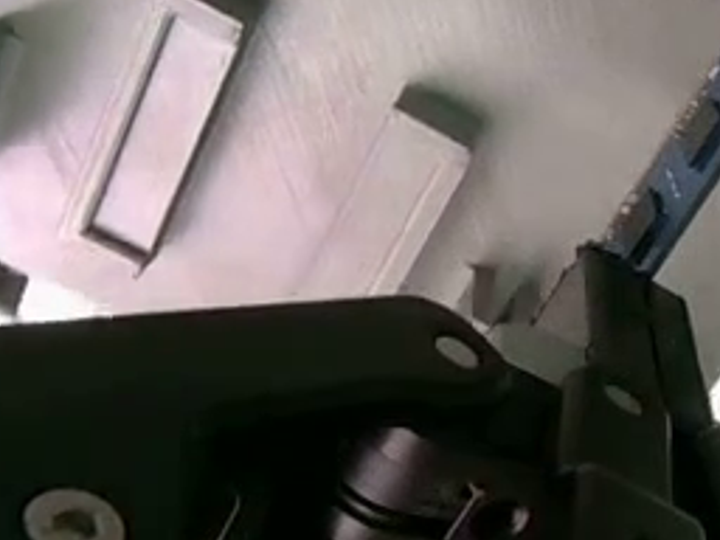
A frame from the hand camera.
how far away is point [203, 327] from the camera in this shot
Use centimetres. 10.4 centimetres
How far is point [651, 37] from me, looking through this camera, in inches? 8.4 inches
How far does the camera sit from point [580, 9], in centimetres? 21.4 centimetres
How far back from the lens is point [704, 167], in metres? 0.160 metres
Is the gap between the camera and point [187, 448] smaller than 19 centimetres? yes
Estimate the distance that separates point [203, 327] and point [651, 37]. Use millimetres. 139 millimetres
